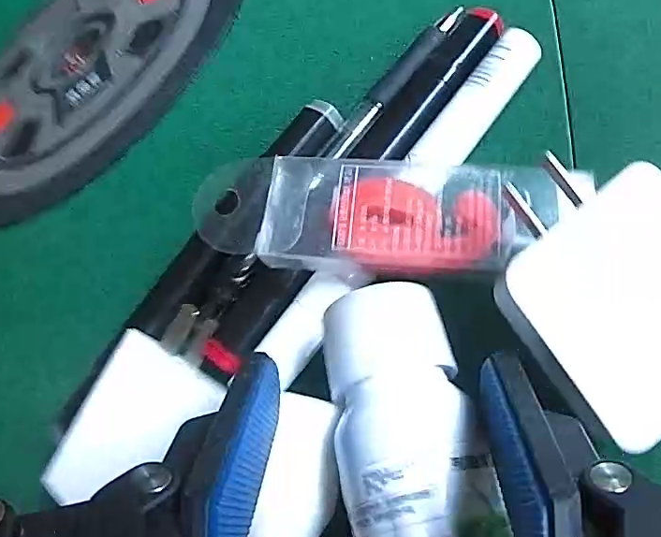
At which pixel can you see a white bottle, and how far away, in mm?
(422, 457), 110 mm

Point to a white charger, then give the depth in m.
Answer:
[633,307], 0.106 m

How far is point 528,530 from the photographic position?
0.079 meters

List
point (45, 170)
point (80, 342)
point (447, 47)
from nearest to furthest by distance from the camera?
point (447, 47) < point (80, 342) < point (45, 170)

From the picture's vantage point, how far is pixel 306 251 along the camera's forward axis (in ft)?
0.496

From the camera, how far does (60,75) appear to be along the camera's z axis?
299 millimetres

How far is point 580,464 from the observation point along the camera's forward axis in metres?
0.082

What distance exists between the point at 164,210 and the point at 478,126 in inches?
4.79

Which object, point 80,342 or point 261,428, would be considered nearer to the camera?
point 261,428

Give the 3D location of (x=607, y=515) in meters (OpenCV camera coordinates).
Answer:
(0.039, 0.037, 0.071)

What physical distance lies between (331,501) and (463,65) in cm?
13.6

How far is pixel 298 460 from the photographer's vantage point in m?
0.126

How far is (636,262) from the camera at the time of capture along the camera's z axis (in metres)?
0.108

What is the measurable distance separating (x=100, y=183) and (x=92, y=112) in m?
0.052

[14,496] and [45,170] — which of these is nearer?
[14,496]

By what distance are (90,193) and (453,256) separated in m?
0.171

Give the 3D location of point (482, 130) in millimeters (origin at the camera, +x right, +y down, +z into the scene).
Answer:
(47, -43, 172)

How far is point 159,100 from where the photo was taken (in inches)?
9.81

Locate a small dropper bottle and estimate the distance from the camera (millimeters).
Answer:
(282, 513), 123 millimeters

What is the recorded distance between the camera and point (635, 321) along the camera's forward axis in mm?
105
